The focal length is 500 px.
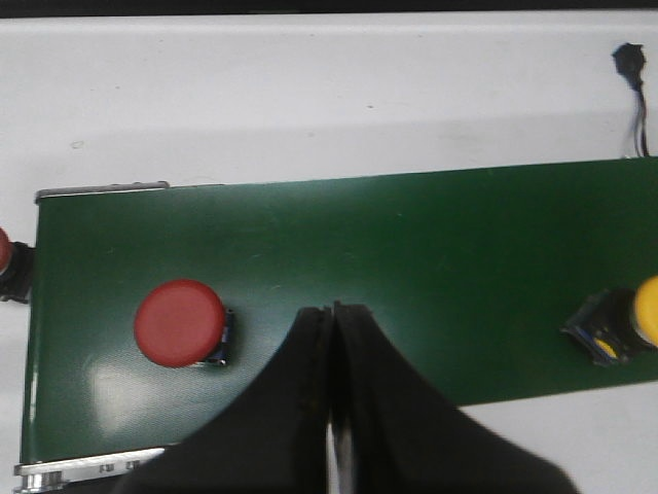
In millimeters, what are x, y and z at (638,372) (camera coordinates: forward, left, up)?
(302, -184, -88)

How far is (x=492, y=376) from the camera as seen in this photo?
29.4cm

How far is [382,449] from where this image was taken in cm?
6.6

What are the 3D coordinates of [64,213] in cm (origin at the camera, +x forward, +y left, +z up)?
(29.9, 15.6, 0.6)

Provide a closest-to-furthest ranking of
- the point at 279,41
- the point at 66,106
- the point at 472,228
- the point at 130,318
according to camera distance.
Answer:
the point at 130,318, the point at 472,228, the point at 66,106, the point at 279,41

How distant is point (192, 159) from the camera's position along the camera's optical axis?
39.0 cm

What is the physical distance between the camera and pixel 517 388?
0.29m

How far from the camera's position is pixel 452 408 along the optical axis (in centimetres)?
7.5

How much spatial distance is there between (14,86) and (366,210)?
0.971 ft

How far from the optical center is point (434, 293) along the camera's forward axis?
0.30m

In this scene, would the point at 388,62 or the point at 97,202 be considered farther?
the point at 388,62

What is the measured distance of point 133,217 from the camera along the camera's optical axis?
302 mm

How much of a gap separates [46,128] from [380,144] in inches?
10.16

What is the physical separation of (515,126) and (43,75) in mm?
383

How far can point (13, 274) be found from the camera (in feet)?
1.02

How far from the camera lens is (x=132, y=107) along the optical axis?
399mm

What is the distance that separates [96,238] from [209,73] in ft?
0.59

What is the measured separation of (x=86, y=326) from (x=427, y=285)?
0.20 metres

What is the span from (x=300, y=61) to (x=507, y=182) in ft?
0.67

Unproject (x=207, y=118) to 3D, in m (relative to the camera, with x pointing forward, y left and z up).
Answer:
(0.402, 0.098, 0.084)

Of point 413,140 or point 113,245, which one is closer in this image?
point 113,245

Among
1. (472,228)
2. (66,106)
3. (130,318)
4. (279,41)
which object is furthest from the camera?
(279,41)

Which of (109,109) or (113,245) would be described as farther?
(109,109)
